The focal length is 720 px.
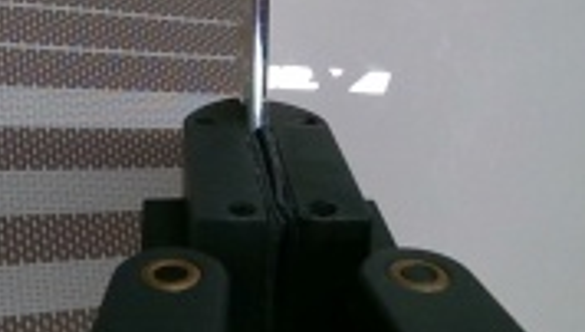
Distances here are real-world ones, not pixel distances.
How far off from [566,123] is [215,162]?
0.361 feet

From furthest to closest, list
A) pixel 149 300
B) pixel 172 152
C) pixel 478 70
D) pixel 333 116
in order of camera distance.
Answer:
pixel 172 152, pixel 478 70, pixel 333 116, pixel 149 300

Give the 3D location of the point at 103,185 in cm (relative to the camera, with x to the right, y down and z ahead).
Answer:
(-4.7, 0.5, 17.4)

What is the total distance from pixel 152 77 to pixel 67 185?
4.3 centimetres

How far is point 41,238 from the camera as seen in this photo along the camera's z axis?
0.160 meters

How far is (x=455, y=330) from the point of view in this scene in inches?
2.60

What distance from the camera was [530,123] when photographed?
167mm

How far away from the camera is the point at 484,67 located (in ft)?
0.529

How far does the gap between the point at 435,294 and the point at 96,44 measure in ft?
0.467

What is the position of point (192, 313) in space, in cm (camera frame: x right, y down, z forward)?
(-0.9, 1.3, 6.5)

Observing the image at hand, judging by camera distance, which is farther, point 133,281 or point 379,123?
point 379,123

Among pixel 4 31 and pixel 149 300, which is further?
pixel 4 31

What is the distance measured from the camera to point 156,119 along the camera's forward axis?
0.190 metres

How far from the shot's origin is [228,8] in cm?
22.0

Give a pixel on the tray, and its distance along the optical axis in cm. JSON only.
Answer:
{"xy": [547, 41], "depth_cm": 17.0}

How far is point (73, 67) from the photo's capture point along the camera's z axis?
0.181 metres

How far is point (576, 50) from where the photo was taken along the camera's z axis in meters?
0.173

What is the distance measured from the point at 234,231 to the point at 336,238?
1.1 centimetres
